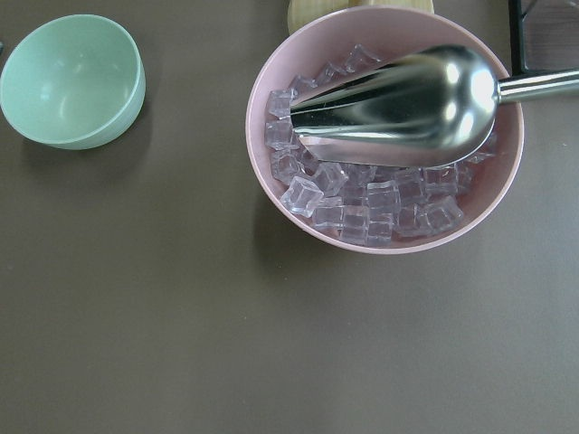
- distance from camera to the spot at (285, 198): 320 millimeters
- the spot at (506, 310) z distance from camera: 353 millimeters
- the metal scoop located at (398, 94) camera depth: 294 millimeters
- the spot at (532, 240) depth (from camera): 366 millimeters
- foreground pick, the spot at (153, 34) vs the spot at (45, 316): the spot at (45, 316)
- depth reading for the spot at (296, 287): 372 millimeters
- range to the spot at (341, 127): 313 millimeters
